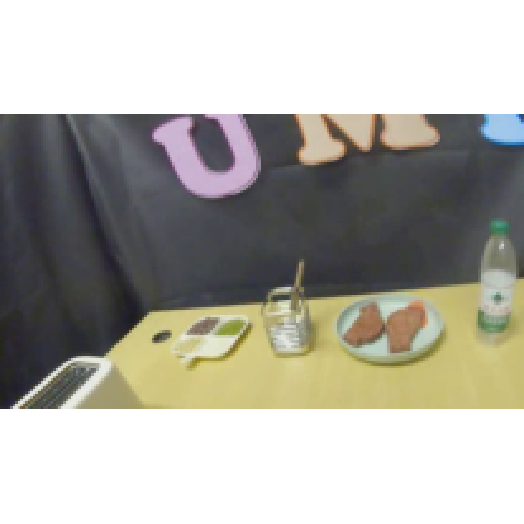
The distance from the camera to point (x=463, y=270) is 68.9 cm.
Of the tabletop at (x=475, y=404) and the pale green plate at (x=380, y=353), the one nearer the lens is the tabletop.
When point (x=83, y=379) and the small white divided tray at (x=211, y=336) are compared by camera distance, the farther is the small white divided tray at (x=211, y=336).
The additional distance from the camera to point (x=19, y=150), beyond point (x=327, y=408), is 39.2 cm.
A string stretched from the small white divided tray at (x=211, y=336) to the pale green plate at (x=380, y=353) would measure 36.5 cm.
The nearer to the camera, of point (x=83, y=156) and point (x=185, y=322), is point (x=185, y=322).
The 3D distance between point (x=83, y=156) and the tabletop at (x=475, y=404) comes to 130.0 cm.
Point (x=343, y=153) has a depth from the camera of 68.9 cm.
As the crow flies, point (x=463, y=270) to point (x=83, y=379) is 85.6 cm.
